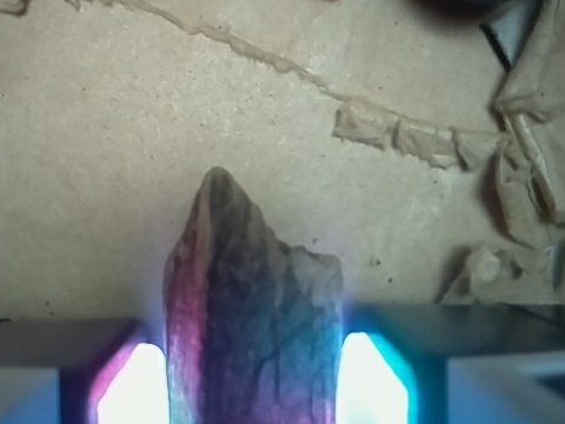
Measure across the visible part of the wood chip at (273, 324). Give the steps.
True size ≈ 2.8 cm
Edge pixels: (165, 324), (343, 324)
Size in pixels = 343 - 165 = 178 px
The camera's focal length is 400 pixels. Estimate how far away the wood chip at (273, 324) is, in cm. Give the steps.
Distance from the camera = focal length × true size / size in pixels = 400 × 2.8 / 178 = 6.3 cm
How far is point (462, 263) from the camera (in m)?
0.06
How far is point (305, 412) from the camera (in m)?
0.06
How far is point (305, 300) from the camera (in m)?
0.06
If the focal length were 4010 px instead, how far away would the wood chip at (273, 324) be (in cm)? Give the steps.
Distance from the camera = focal length × true size / size in pixels = 4010 × 2.8 / 178 = 63.1 cm
